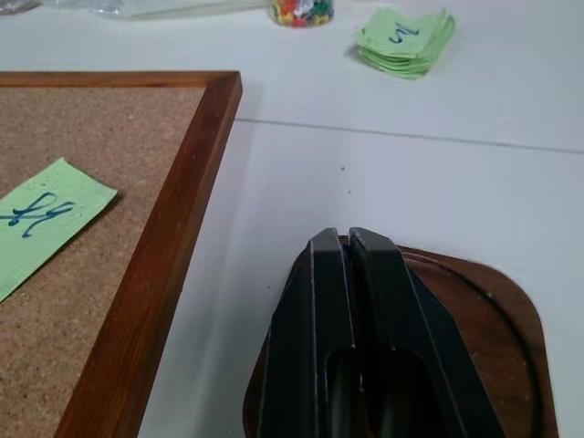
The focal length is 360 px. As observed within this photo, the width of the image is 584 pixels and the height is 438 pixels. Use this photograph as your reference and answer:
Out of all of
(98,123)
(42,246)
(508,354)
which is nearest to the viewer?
(508,354)

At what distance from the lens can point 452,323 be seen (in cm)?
6.4

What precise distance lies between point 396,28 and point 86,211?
26.0cm

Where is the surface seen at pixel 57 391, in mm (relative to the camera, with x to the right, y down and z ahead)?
(-71, 54, 110)

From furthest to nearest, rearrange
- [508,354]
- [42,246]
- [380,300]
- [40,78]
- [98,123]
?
1. [40,78]
2. [98,123]
3. [42,246]
4. [508,354]
5. [380,300]

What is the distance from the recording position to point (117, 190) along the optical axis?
171 mm

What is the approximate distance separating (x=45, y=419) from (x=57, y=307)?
0.039 metres

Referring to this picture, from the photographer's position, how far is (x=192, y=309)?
134 mm

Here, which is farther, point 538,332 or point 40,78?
point 40,78

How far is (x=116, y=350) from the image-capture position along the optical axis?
0.117 metres

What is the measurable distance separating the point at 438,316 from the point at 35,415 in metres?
0.118

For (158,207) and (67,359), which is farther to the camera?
(158,207)

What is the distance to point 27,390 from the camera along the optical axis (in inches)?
4.35

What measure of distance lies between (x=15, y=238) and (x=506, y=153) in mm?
245

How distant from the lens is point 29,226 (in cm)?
15.5

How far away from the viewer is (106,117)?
21.5 centimetres

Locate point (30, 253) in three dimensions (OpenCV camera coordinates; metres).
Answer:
(-0.105, 0.015, 0.146)

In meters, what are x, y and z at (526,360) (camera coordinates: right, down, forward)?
(0.072, 0.043, 0.107)

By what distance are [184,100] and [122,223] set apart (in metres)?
0.101

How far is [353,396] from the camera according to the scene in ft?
0.201

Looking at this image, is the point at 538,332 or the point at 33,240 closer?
the point at 538,332

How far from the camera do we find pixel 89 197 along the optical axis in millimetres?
166

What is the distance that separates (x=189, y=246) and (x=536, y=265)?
14.1cm
